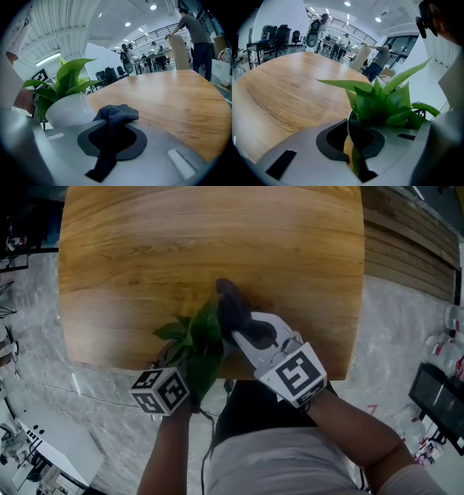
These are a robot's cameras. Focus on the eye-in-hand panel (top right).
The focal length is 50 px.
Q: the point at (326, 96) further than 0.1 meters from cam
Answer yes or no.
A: Yes
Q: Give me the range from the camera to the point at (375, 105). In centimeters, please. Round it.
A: 8 centimeters
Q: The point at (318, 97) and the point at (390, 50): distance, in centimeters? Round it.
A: 537 centimeters
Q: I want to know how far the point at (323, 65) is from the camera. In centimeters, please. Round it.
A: 43 centimeters
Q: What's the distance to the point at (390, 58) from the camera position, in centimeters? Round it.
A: 301 centimeters
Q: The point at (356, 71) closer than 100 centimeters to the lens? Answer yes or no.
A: Yes
